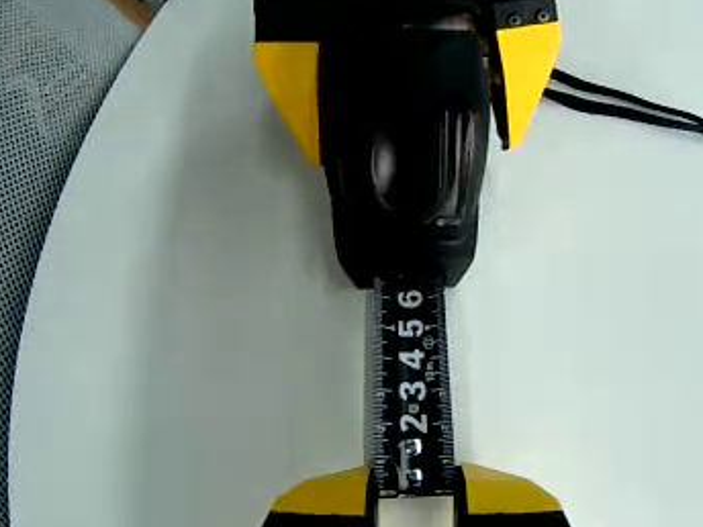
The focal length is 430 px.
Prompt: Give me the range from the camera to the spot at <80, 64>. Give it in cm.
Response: Around 23.3 cm.

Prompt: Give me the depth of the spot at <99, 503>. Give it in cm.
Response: Approximately 13.1 cm.

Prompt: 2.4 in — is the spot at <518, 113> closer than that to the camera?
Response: No

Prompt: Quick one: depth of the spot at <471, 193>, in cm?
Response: 11.0 cm, roughly.

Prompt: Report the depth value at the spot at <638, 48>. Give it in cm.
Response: 18.9 cm, roughly.

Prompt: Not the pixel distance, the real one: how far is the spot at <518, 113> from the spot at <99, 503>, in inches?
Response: Roughly 8.3 in.

